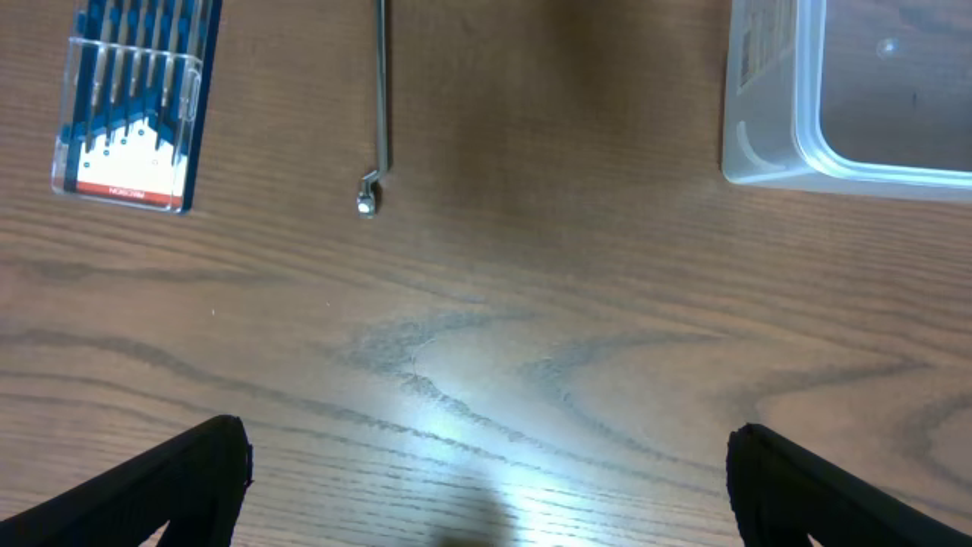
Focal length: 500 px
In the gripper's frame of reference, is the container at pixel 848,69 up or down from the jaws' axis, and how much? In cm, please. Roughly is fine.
up: 6cm
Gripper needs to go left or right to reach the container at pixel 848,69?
right
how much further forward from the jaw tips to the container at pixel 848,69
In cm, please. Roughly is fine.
approx. 22cm
